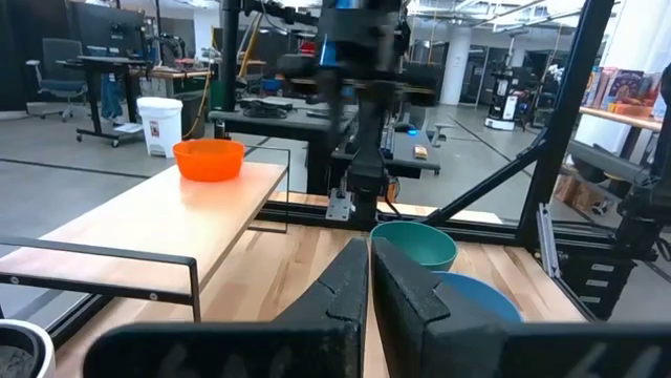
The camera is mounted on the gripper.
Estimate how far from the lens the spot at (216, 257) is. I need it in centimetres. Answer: I'd estimate 35.2 cm.
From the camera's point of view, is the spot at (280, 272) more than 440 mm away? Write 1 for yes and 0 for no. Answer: 1
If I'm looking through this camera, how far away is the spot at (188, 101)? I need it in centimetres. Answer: Roughly 442.3 cm from the viewpoint.
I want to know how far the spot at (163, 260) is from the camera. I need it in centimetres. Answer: 28.7 cm, roughly.
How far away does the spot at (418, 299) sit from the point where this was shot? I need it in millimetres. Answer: It's roughly 66 mm from the lens.
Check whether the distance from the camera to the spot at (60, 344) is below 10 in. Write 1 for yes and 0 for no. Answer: 0
